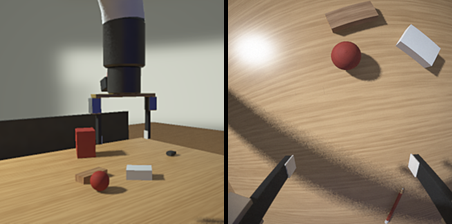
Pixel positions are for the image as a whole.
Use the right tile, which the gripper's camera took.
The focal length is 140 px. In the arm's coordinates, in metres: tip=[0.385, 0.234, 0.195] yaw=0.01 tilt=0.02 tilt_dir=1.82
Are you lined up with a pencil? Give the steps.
Pencil: pixel (394, 206)
Going straight down, the gripper lands at: (352, 123)
Offset right in the image ≈ 0.095 m
Offset up in the image ≈ -0.188 m
Image right, in the arm's axes = (cos(yaw), sin(yaw)) = (cos(0.01), sin(0.01)) = (1.000, 0.010)
Image up, in the arm's axes = (-sin(yaw), cos(yaw)) = (-0.010, 1.000)
Move = offset right · image right + offset up · image up = 0.095 · (1.000, 0.010) + (-0.188) · (-0.010, 1.000) = (0.097, -0.187) m
Goal = tip + move = (0.385, 0.234) + (0.097, -0.187) = (0.482, 0.047) m
Length of the move = √(0.097² + (-0.187)²) = 0.211 m
Lined up (within 0.02 m)? 0.211 ≥ 0.02, so no
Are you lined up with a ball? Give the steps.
Ball: pixel (345, 55)
Going straight down, the gripper lands at: (352, 123)
Offset right in the image ≈ -0.006 m
Offset up in the image ≈ 0.098 m
Image right, in the arm's axes = (cos(yaw), sin(yaw)) = (cos(0.01), sin(0.01)) = (1.000, 0.010)
Image up, in the arm's axes = (-sin(yaw), cos(yaw)) = (-0.010, 1.000)
Move = offset right · image right + offset up · image up = -0.006 · (1.000, 0.010) + 0.098 · (-0.010, 1.000) = (-0.007, 0.098) m
Goal = tip + move = (0.385, 0.234) + (-0.007, 0.098) = (0.378, 0.332) m
Length of the move = √((-0.007)² + 0.098²) = 0.098 m
Lined up (within 0.02 m)? 0.098 ≥ 0.02, so no
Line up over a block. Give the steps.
Block: pixel (418, 46)
Going straight down, the gripper lands at: (352, 123)
Offset right in the image ≈ 0.103 m
Offset up in the image ≈ 0.126 m
Image right, in the arm's axes = (cos(yaw), sin(yaw)) = (cos(0.01), sin(0.01)) = (1.000, 0.010)
Image up, in the arm's axes = (-sin(yaw), cos(yaw)) = (-0.010, 1.000)
Move = offset right · image right + offset up · image up = 0.103 · (1.000, 0.010) + 0.126 · (-0.010, 1.000) = (0.102, 0.127) m
Goal = tip + move = (0.385, 0.234) + (0.102, 0.127) = (0.487, 0.361) m
Length of the move = √(0.102² + 0.127²) = 0.163 m
Already lined up (within 0.02 m)? 0.163 ≥ 0.02, so no
